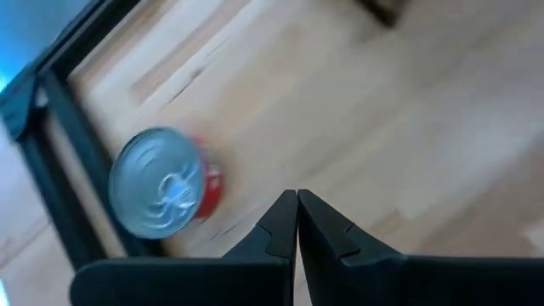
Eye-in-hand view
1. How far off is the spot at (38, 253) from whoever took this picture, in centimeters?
Approximately 26.5 centimeters.
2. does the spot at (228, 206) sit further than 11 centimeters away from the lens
Yes
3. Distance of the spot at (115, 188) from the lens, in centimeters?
22.5 centimeters.
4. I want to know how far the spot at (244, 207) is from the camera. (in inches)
It's 8.9 inches away.
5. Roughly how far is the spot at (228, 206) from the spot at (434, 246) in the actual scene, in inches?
Roughly 6.1 inches in a straight line.
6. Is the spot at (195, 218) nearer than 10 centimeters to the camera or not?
No
